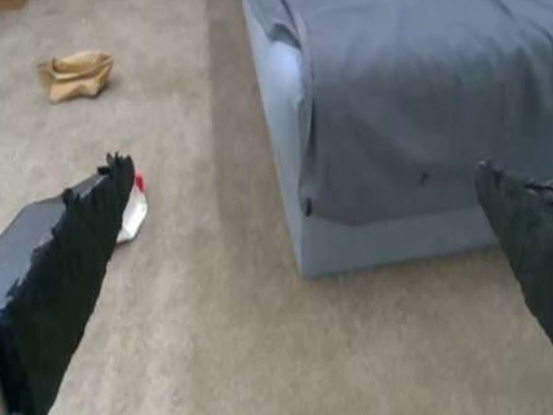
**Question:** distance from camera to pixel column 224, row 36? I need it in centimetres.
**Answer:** about 123.0 cm

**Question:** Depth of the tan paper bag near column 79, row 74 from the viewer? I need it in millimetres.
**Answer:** about 1038 mm

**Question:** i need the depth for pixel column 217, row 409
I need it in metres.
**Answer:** about 0.551 m

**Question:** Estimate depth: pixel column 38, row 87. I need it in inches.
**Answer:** about 43.0 in

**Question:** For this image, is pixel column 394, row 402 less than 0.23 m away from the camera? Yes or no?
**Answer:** no

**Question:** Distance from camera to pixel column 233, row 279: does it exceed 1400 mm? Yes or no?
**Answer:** no

